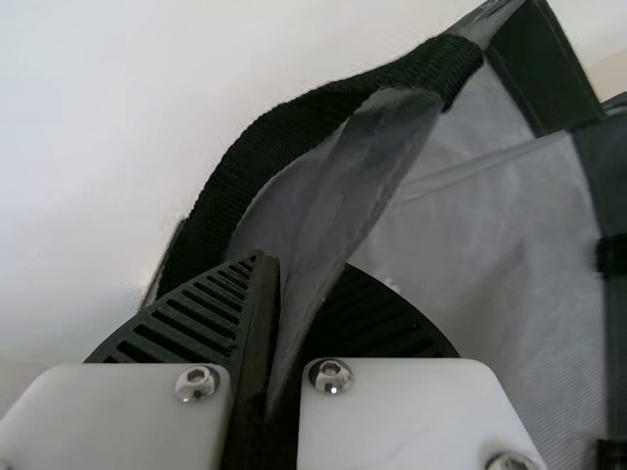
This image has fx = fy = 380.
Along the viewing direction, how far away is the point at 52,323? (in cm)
59.3
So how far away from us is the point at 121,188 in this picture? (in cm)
44.0
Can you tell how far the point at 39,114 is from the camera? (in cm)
36.3
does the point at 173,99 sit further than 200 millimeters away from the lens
yes
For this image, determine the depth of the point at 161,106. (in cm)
38.1
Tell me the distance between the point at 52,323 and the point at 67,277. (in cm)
12.5
